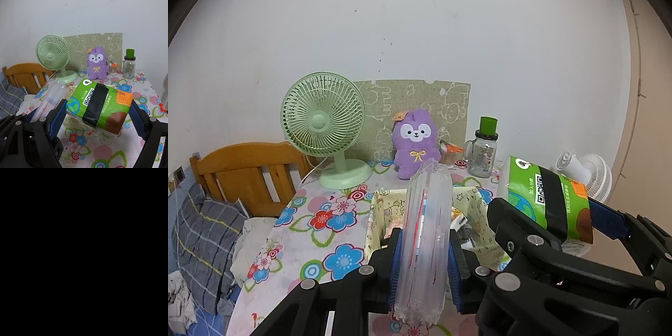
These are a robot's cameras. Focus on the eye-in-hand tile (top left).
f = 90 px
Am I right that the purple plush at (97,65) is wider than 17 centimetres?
no
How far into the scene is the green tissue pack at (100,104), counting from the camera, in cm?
10.0 centimetres
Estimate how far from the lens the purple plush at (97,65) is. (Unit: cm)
57.0 centimetres
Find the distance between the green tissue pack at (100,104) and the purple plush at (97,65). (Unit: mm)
480 millimetres
